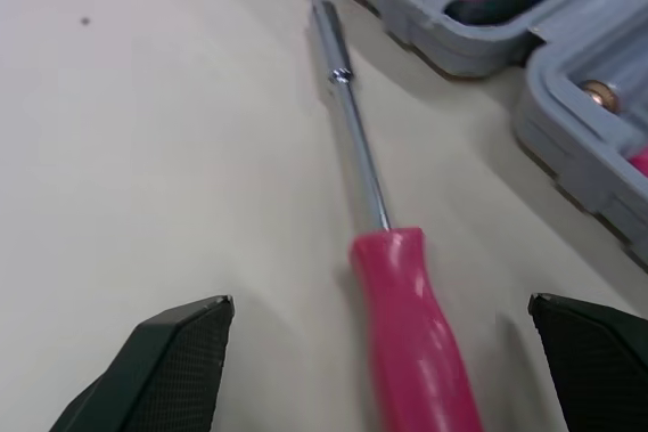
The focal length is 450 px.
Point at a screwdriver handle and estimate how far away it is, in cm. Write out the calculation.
Pixel: (423, 372)
Edges: (378, 405), (468, 379)
Span in the image = √((468 - 378)² + (405 - 379)²) = 94 px
Physical span ≈ 1.9 cm
Distance from the camera = focal length × physical span / span in the image = 450 × 1.9 / 94 = 9.1 cm
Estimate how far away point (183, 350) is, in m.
0.074
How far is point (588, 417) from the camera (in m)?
0.079
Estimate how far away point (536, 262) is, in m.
0.119
